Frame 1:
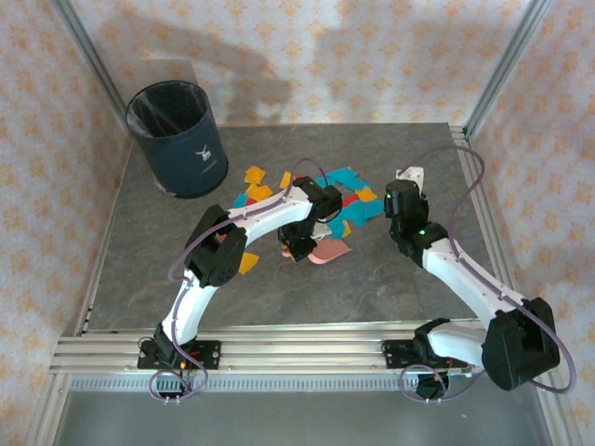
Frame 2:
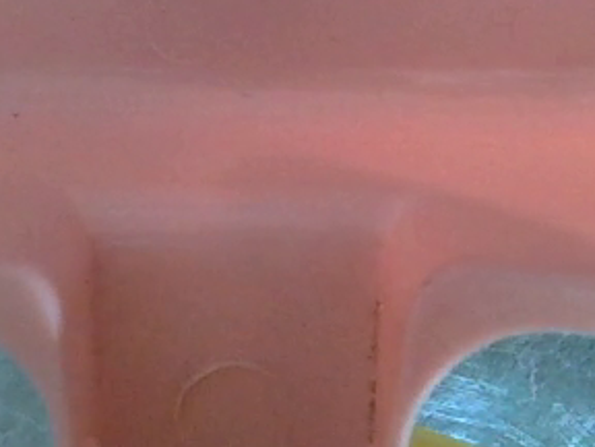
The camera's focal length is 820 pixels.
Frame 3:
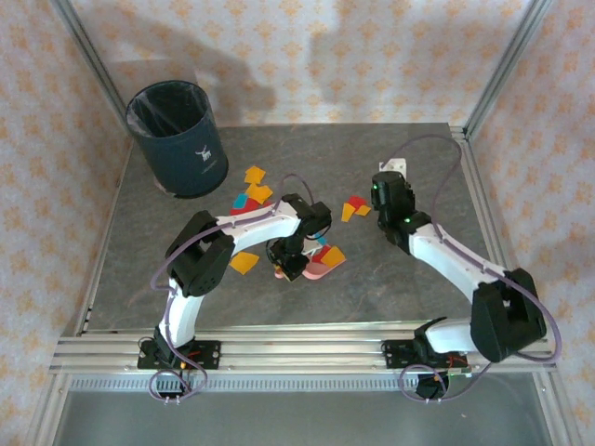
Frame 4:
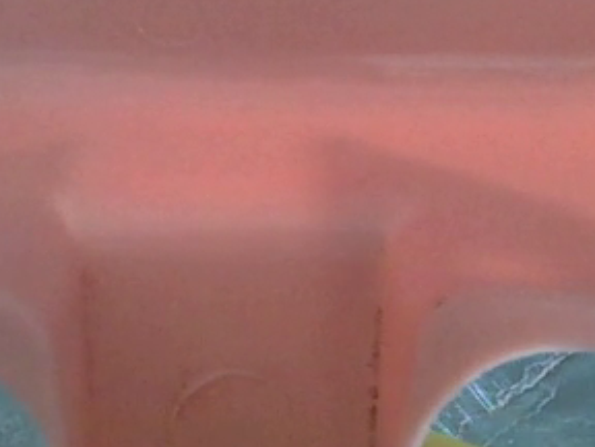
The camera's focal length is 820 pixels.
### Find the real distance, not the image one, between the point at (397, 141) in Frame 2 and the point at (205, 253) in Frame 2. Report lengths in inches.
0.9

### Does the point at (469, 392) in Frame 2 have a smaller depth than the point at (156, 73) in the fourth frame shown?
No.

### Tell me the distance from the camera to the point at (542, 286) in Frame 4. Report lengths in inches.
2.5

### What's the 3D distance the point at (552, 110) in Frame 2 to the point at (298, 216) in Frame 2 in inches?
1.2

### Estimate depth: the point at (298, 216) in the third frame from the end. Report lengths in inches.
2.4

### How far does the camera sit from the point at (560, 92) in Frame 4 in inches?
3.0

